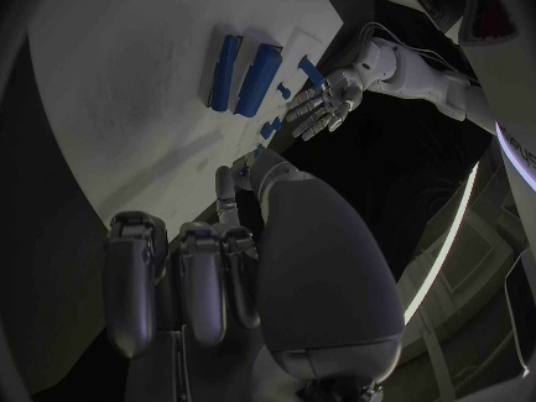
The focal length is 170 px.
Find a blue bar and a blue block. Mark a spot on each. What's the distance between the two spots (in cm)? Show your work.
Blue bar: at (222, 77), depth ≈ 12.3 cm
Blue block: at (268, 58), depth ≈ 13.2 cm
Difference in the image plane ≈ 4.5 cm
Depth difference = 13.2 − 12.3 = 0.9 cm
Total distance = √(difference in the image plane² + depth difference²) = √(4.5² + 0.9²) = 4.6 cm
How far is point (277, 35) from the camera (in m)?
0.161
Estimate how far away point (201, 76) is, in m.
0.130
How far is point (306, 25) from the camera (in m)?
0.186
